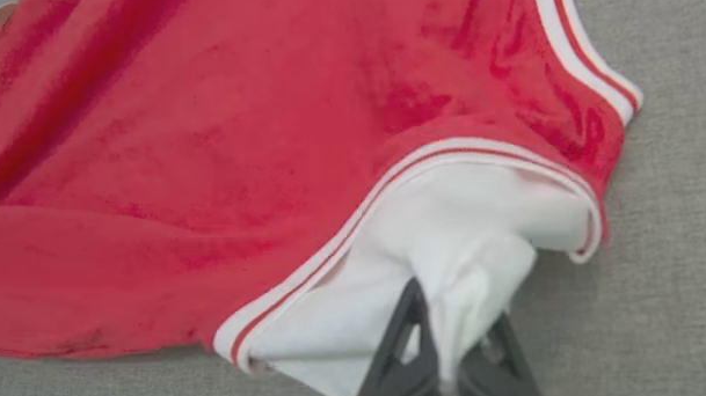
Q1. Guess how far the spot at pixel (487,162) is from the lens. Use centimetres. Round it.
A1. 14 cm.

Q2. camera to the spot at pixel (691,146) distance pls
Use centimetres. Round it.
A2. 18 cm.

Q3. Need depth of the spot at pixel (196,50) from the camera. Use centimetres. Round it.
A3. 31 cm.

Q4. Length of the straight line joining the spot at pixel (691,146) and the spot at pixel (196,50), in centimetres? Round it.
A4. 24 cm.

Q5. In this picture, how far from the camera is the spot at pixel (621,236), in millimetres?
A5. 182 mm.

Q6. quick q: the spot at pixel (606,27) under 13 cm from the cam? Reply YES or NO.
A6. NO.

